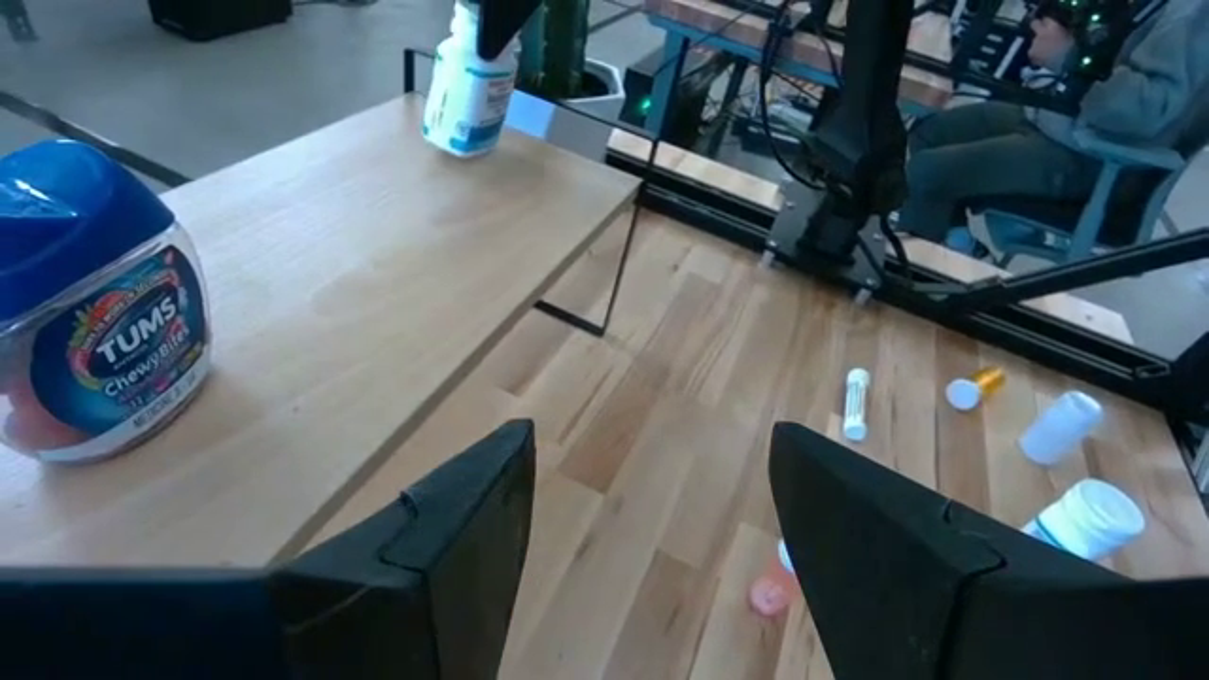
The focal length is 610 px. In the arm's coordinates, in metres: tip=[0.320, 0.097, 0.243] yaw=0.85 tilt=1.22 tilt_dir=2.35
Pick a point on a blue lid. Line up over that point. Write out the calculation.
Blue lid: at (82, 210)
Where the gripper would land: below the picture
Gap right in the picture ≈ -0.154 m
Gap up in the picture ≈ 0.080 m
Picture right, in the arm's axes = (cos(yaw), sin(yaw)) = (cos(0.85), sin(0.85)) = (0.660, 0.751)
Picture up, in the arm's axes = (-sin(yaw), cos(yaw)) = (-0.751, 0.660)
Move = gap right × picture right + gap up × picture up = -0.154 × (0.660, 0.751) + 0.080 × (-0.751, 0.660) = (-0.162, -0.063) m
Goal = tip + move = (0.320, 0.097) + (-0.162, -0.063) = (0.158, 0.034) m
Length of the move = √((-0.162)² + (-0.063)²) = 0.174 m
Lined up to begin with (within 0.02 m)? 0.174 ≥ 0.02, so no
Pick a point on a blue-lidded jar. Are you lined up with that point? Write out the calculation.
Blue-lidded jar: at (102, 286)
Where the gripper would land: below the picture
Gap right in the picture ≈ -0.152 m
Gap up in the picture ≈ 0.073 m
Picture right, in the arm's axes = (cos(yaw), sin(yaw)) = (cos(0.85), sin(0.85)) = (0.660, 0.751)
Picture up, in the arm's axes = (-sin(yaw), cos(yaw)) = (-0.751, 0.660)
Move = gap right × picture right + gap up × picture up = -0.152 × (0.660, 0.751) + 0.073 × (-0.751, 0.660) = (-0.155, -0.066) m
Goal = tip + move = (0.320, 0.097) + (-0.155, -0.066) = (0.165, 0.031) m
Length of the move = √((-0.155)² + (-0.066)²) = 0.168 m
Lined up (within 0.02 m)? 0.168 ≥ 0.02, so no
